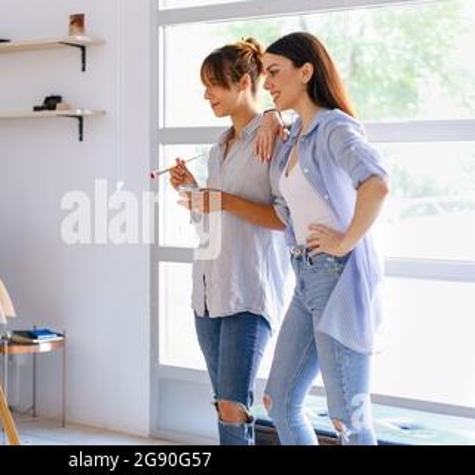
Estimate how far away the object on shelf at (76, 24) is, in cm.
435.5
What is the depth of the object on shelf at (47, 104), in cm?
444.9
